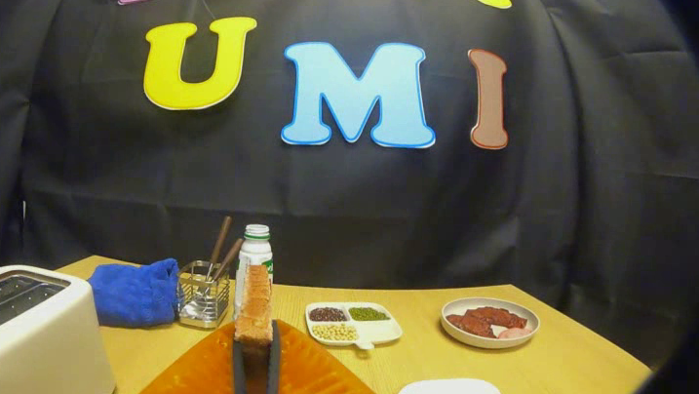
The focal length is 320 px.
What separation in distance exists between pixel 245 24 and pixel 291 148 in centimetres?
40.7

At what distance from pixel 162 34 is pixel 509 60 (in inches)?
38.84

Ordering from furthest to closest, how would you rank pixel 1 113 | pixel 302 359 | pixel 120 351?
pixel 1 113 > pixel 120 351 > pixel 302 359

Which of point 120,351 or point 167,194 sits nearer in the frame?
point 120,351

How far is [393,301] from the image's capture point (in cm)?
66.2

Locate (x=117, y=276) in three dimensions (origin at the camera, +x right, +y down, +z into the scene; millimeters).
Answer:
(-385, 162, 422)

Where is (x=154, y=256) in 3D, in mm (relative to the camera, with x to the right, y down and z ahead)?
(-483, 177, 684)

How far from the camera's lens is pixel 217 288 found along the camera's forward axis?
0.472 m

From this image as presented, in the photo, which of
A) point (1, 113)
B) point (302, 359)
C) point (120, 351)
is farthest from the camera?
point (1, 113)

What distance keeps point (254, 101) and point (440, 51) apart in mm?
506

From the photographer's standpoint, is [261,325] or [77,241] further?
[77,241]

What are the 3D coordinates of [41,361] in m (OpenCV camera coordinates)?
(-0.198, 0.137, 0.110)

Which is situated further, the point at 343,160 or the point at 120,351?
the point at 343,160

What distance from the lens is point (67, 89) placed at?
2.020ft

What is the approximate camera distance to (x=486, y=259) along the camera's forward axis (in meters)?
0.812

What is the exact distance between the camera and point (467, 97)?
0.752m

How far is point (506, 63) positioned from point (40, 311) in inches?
42.34

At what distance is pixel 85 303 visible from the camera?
184 millimetres

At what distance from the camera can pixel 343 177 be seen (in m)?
0.727

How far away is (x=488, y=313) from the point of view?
0.562m

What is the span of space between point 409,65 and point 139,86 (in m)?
0.698

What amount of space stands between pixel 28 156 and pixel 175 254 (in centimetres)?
64.3

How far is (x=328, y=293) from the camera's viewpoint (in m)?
0.683
